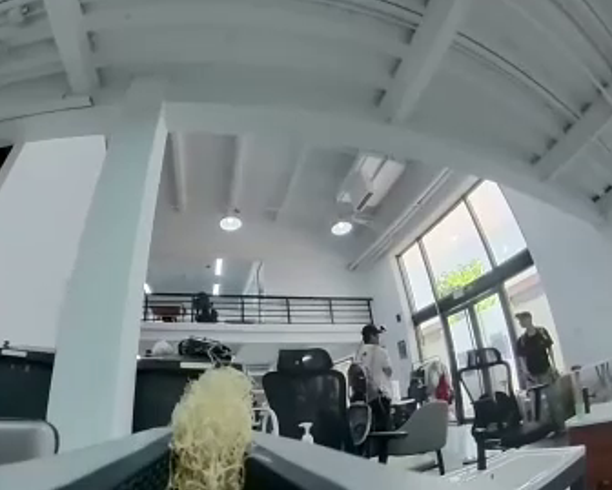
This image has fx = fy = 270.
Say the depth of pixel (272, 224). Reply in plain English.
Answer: The distance from the camera to pixel (272, 224) is 704 centimetres.
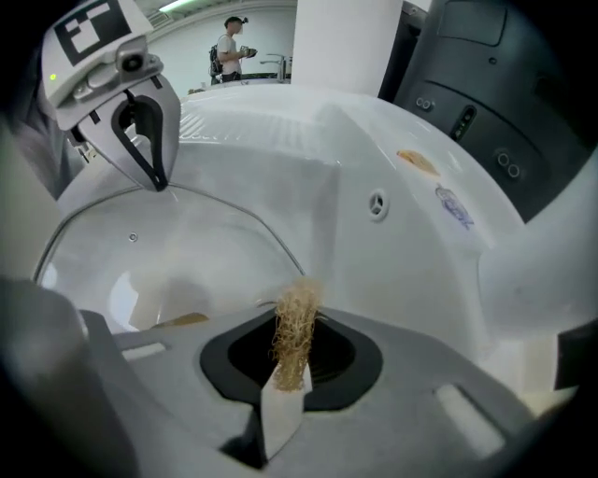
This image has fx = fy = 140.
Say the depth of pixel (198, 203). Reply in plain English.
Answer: The distance from the camera to pixel (198, 203) is 19 centimetres.
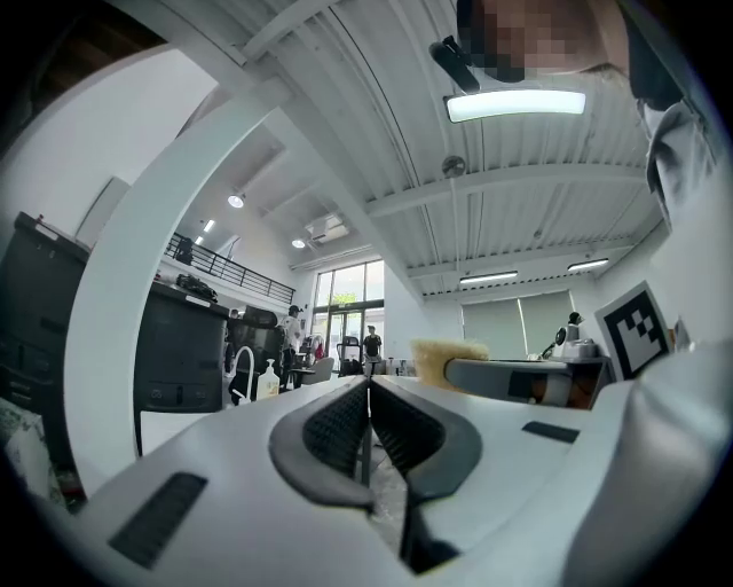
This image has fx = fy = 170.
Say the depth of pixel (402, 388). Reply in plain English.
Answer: The distance from the camera to pixel (402, 388) is 9 centimetres.
